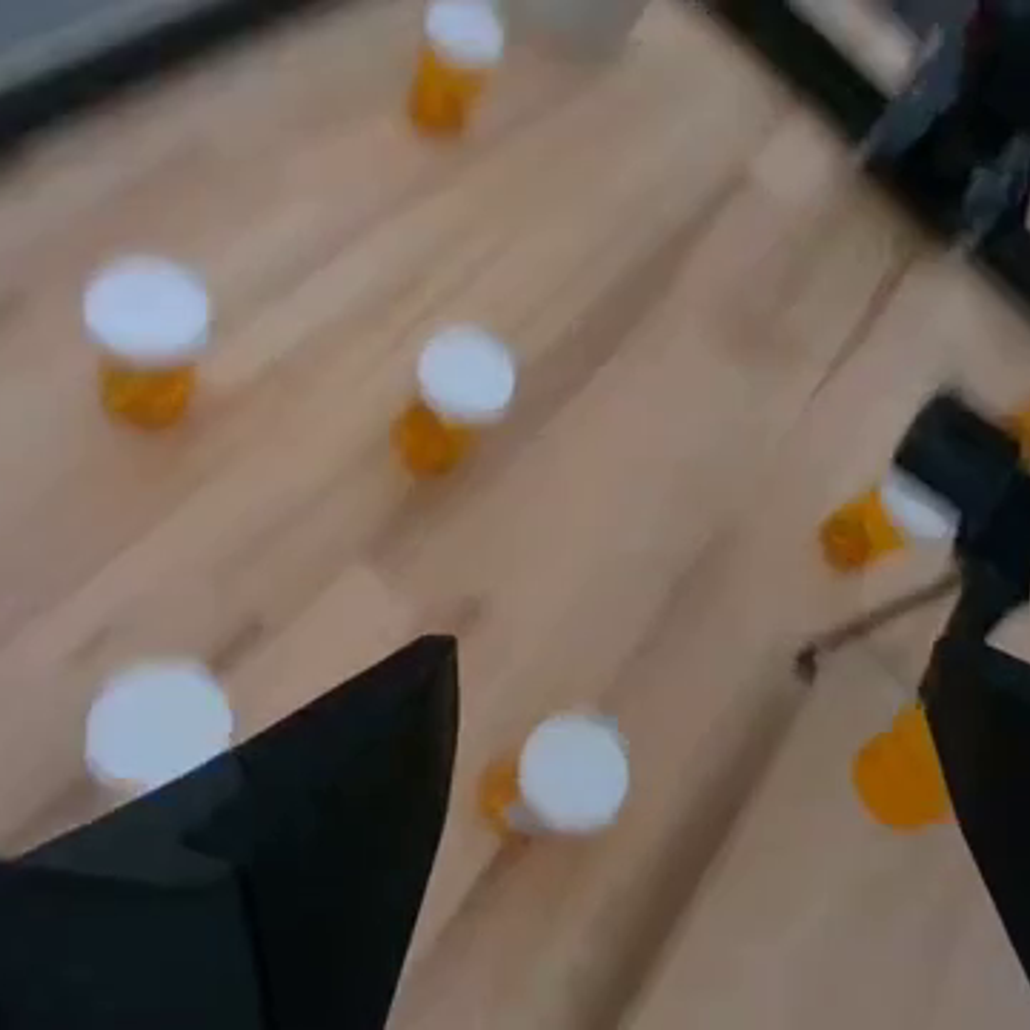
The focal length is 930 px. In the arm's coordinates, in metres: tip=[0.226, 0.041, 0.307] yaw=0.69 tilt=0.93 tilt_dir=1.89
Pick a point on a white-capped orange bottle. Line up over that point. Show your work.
White-capped orange bottle: pixel (144, 298)
Where the gripper would land: (304, 919)
Gap right in the image ≈ -0.107 m
Gap up in the image ≈ 0.219 m
Image right, in the arm's axes = (cos(yaw), sin(yaw)) = (cos(0.69), sin(0.69)) = (0.771, 0.637)
Image up, in the arm's axes = (-sin(yaw), cos(yaw)) = (-0.637, 0.771)
Move = gap right * image right + gap up * image up = -0.107 * (0.771, 0.637) + 0.219 * (-0.637, 0.771) = (-0.222, 0.101) m
Goal = tip + move = (0.226, 0.041) + (-0.222, 0.101) = (0.004, 0.142) m
Distance to move = sqrt((-0.222)^2 + 0.101^2) = 0.244 m
Lined up before the move (within 0.02 m)? 0.244 >= 0.02, so no
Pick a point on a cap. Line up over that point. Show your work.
Cap: pixel (467, 367)
Where the gripper would land: (304, 919)
Gap right in the image ≈ 0.026 m
Gap up in the image ≈ 0.228 m
Image right, in the arm's axes = (cos(yaw), sin(yaw)) = (cos(0.69), sin(0.69)) = (0.771, 0.637)
Image up, in the arm's axes = (-sin(yaw), cos(yaw)) = (-0.637, 0.771)
Move = gap right * image right + gap up * image up = 0.026 * (0.771, 0.637) + 0.228 * (-0.637, 0.771) = (-0.125, 0.192) m
Goal = tip + move = (0.226, 0.041) + (-0.125, 0.192) = (0.101, 0.233) m
Distance to move = sqrt((-0.125)^2 + 0.192^2) = 0.229 m
Lined up before the move (within 0.02 m)? 0.229 >= 0.02, so no
